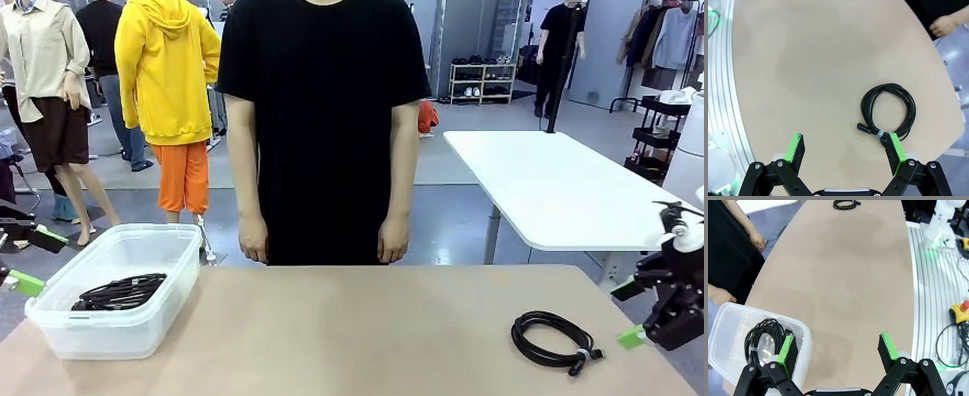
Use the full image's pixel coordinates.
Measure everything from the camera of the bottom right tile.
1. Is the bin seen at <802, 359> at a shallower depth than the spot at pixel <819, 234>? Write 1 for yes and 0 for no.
1
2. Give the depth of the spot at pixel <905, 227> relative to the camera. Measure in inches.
~22.9 in
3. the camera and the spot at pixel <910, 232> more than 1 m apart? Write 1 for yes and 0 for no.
0
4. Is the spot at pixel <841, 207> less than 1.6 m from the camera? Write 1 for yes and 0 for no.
1
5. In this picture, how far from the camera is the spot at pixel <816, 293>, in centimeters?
~48.0 cm
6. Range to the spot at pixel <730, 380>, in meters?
~0.266 m
